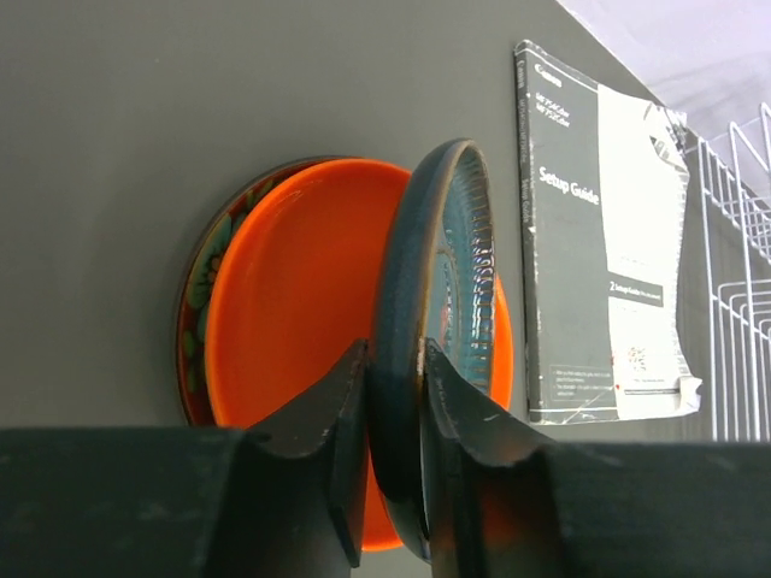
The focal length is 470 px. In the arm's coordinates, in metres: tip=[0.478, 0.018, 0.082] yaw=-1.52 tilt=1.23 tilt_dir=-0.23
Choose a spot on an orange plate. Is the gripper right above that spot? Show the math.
Orange plate: at (293, 295)
Spot straight below the gripper: (309, 364)
Error right in the picture ≈ -0.018 m
Error up in the picture ≈ 0.022 m
Picture right, in the arm's axes = (cos(yaw), sin(yaw)) = (cos(-1.52), sin(-1.52)) = (0.051, -0.999)
Picture up, in the arm's axes = (-sin(yaw), cos(yaw)) = (0.999, 0.051)
Move = error right × picture right + error up × picture up = -0.018 × (0.051, -0.999) + 0.022 × (0.999, 0.051) = (0.021, 0.019) m
Goal = tip + move = (0.478, 0.018) + (0.021, 0.019) = (0.499, 0.037) m
Length of the move = √(0.021² + 0.019²) = 0.028 m
Lined up (within 0.02 m)? 0.028 ≥ 0.02, so no
